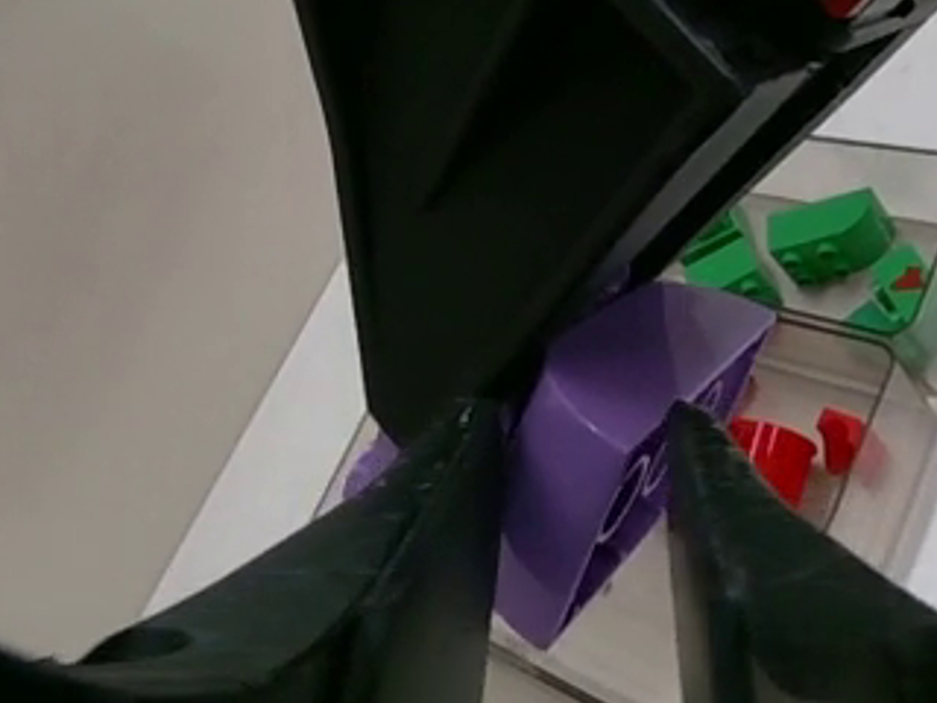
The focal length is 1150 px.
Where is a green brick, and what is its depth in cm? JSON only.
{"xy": [827, 241], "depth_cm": 48.0}
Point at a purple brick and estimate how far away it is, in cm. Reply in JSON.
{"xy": [587, 493], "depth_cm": 14.1}
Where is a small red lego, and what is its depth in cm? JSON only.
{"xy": [838, 426], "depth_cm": 43.6}
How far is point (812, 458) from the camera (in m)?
0.450
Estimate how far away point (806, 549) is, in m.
0.094
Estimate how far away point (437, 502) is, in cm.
10.7
